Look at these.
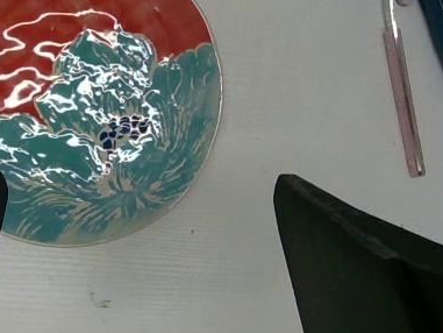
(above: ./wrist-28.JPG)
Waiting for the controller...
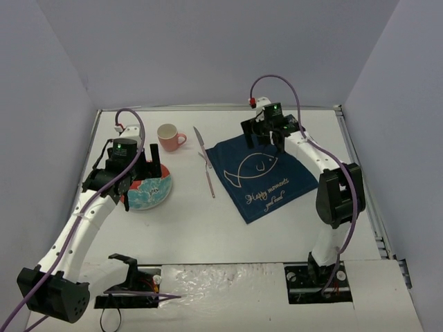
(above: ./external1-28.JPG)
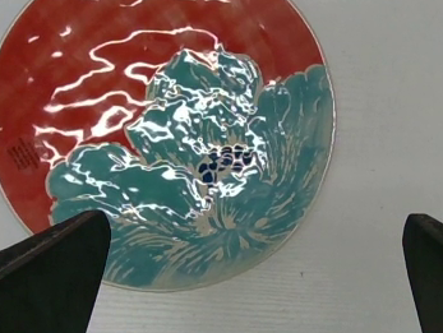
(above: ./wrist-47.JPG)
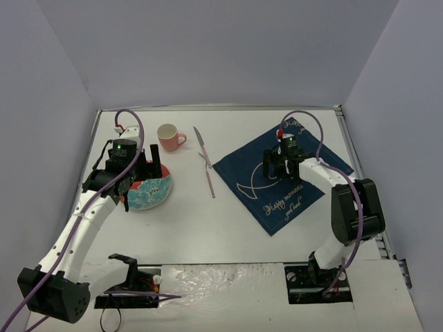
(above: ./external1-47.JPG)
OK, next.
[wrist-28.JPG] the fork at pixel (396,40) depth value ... 36.7 centimeters
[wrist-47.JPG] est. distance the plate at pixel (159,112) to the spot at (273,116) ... 7.3 centimeters
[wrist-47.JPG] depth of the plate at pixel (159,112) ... 32.9 centimeters
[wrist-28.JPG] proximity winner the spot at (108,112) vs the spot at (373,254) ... the spot at (373,254)
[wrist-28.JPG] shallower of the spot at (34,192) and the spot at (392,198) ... the spot at (34,192)
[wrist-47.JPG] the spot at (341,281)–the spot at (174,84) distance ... 17.3 centimeters
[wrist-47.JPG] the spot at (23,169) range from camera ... 31.9 centimeters
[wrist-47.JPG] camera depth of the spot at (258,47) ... 32.1 centimeters
